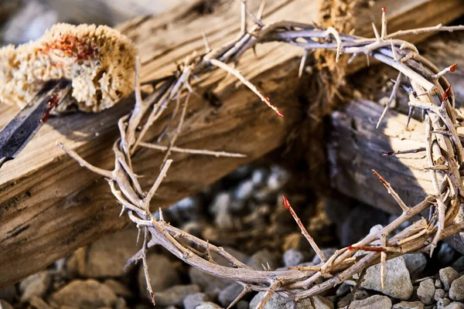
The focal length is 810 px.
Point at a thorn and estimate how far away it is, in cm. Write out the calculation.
Location: (383, 23)
Edges: (383, 6), (383, 39)
Apparent size = 39 - 6 = 33 px
Actual size: about 2.3 cm
Depth = focal length * actual size / apparent size = 810 * 2.3 / 33 = 56.5 cm
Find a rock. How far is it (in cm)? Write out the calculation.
Location: (105, 256)
Edges: (71, 269), (136, 240)
Apparent size = sqrt((136 - 71)^2 + (269 - 240)^2) = 71 px
Actual size: about 6.3 cm
Depth = focal length * actual size / apparent size = 810 * 6.3 / 71 = 71.9 cm
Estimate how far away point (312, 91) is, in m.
0.700
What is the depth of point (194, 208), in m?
0.884
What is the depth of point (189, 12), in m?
0.778
